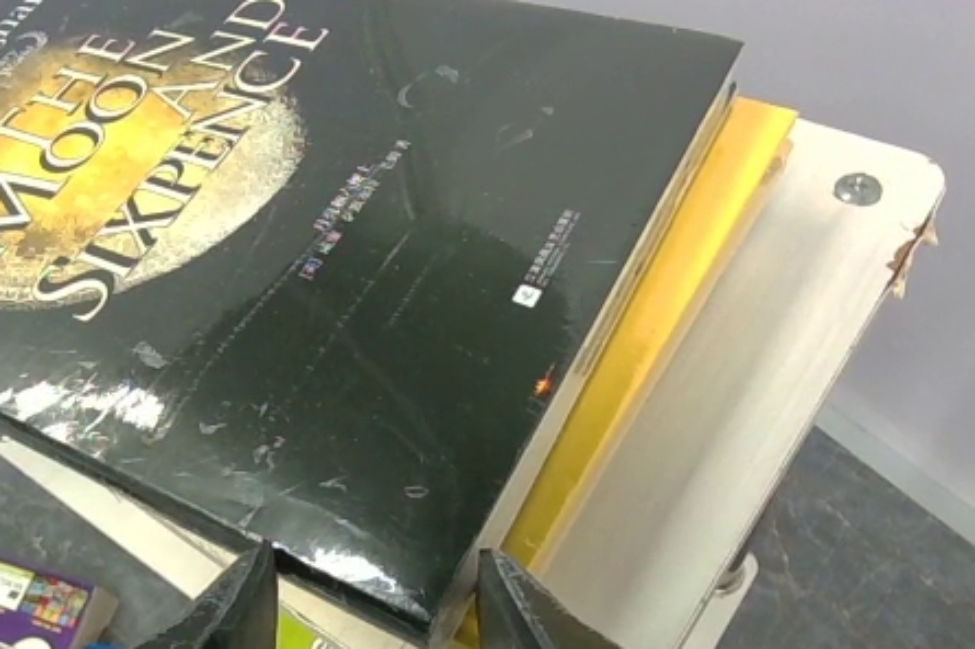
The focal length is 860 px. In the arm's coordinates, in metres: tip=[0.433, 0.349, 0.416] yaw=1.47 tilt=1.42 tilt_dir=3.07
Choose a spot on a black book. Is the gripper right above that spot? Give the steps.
Black book: at (272, 242)
Where the gripper would land: (377, 570)
Offset right in the picture ≈ -0.021 m
Offset up in the picture ≈ 0.071 m
Picture right, in the arm's axes = (cos(yaw), sin(yaw)) = (cos(1.47), sin(1.47)) = (0.101, 0.995)
Picture up, in the arm's axes = (-sin(yaw), cos(yaw)) = (-0.995, 0.101)
Move = offset right * picture right + offset up * picture up = -0.021 * (0.101, 0.995) + 0.071 * (-0.995, 0.101) = (-0.073, -0.014) m
New position = tip + move = (0.433, 0.349) + (-0.073, -0.014) = (0.360, 0.335) m
Length of the move = sqrt((-0.073)^2 + (-0.014)^2) = 0.074 m
Lined up (within 0.02 m)? 0.074 >= 0.02, so no
